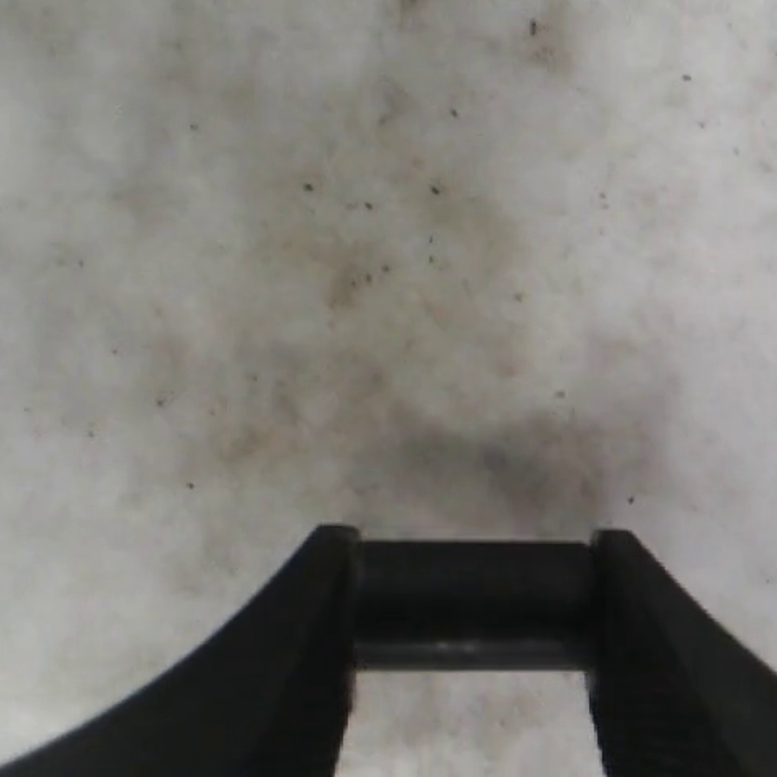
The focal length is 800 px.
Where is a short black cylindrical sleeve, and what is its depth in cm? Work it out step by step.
Location: (475, 602)
Opposite edges: (472, 543), (472, 669)
Apparent size = 669 - 543 = 126 px
Physical size ~ 1.7 cm
Depth = focal length * physical size / apparent size = 800 * 1.7 / 126 = 10.8 cm
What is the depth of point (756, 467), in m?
0.141
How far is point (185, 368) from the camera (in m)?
0.140
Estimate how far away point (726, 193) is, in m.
0.134
